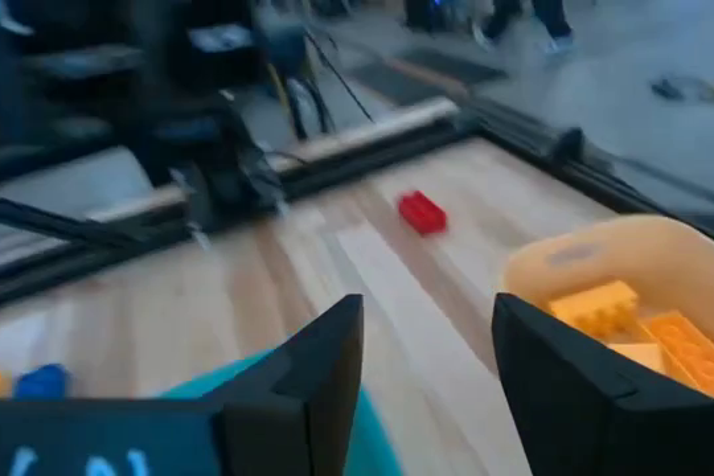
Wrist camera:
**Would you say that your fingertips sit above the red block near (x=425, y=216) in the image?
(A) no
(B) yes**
(A)

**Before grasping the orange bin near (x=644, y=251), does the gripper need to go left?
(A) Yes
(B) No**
(B)

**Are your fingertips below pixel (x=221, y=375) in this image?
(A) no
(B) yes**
(A)

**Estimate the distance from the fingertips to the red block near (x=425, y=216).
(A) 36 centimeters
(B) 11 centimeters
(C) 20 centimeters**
(A)

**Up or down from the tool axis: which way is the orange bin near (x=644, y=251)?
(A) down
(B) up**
(A)

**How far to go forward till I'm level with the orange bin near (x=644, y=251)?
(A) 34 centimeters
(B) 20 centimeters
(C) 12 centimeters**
(B)

